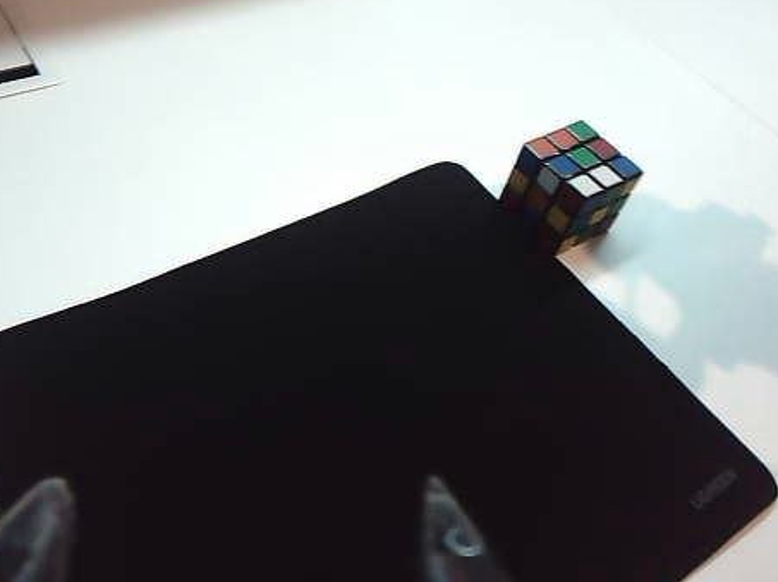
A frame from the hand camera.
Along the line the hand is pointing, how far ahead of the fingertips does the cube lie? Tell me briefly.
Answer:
Approx. 37.1 cm.
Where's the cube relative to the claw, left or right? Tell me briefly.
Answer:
I'm going with right.
